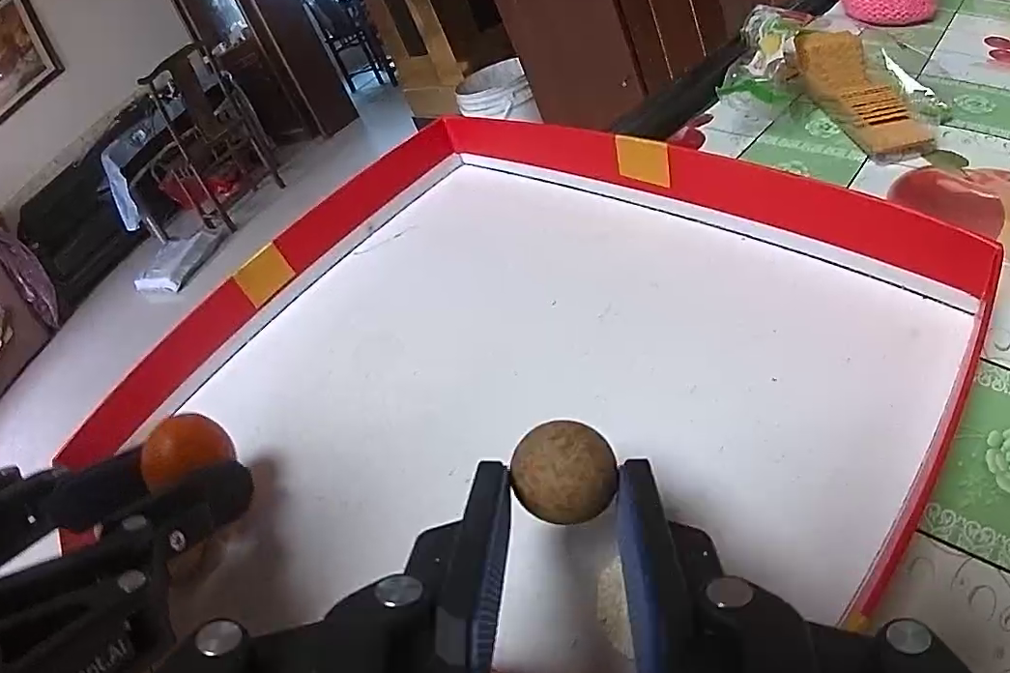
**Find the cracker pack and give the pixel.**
(x=866, y=101)

